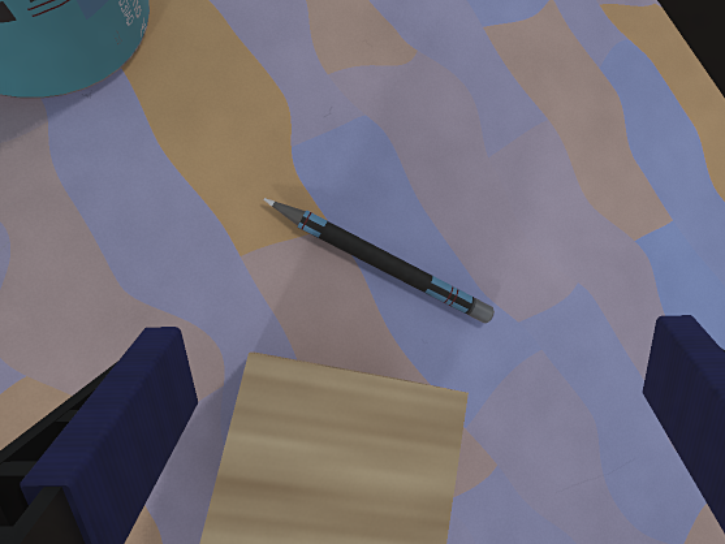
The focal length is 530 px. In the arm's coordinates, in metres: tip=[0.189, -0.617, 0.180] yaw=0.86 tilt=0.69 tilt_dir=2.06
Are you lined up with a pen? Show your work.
Pen: at (385, 262)
Where the gripper would land if it went straight down: (350, 356)
Offset right in the picture ≈ 0.012 m
Offset up in the picture ≈ 0.033 m
Picture right, in the arm's axes = (cos(yaw), sin(yaw)) = (cos(0.86), sin(0.86)) = (0.652, 0.758)
Picture up, in the arm's axes = (-sin(yaw), cos(yaw)) = (-0.758, 0.652)
Move = offset right × picture right + offset up × picture up = 0.012 × (0.652, 0.758) + 0.033 × (-0.758, 0.652) = (-0.017, 0.031) m
New position = tip + move = (0.189, -0.617) + (-0.017, 0.031) = (0.172, -0.586) m
Distance to move = √((-0.017)² + 0.031²) = 0.035 m
Lined up (within 0.02 m)? 0.035 ≥ 0.02, so no
